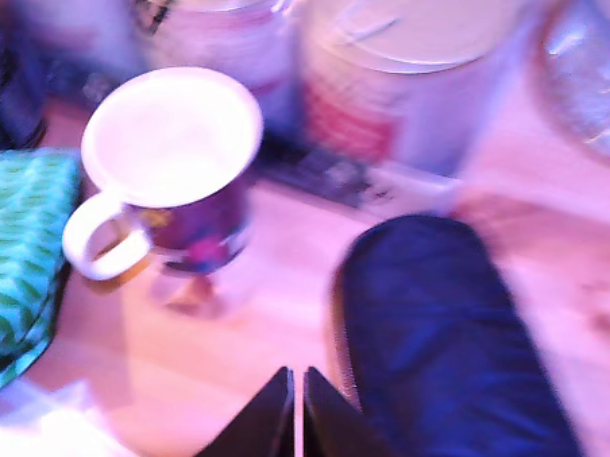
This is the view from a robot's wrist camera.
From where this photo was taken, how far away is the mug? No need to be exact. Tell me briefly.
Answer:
Roughly 29cm from the viewpoint.
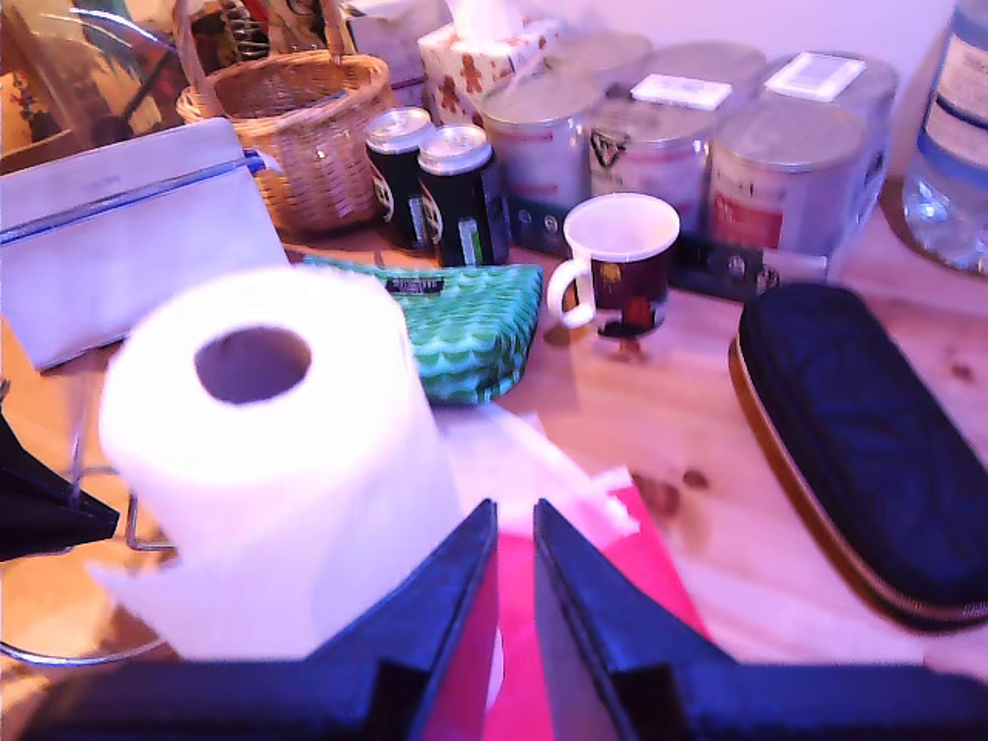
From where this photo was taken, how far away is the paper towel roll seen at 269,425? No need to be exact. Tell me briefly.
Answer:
Roughly 20cm from the viewpoint.
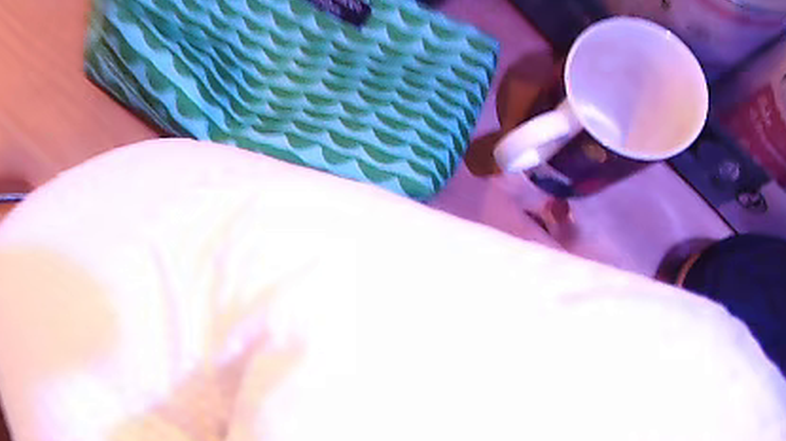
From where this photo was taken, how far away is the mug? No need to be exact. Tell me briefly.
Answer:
Roughly 46cm from the viewpoint.
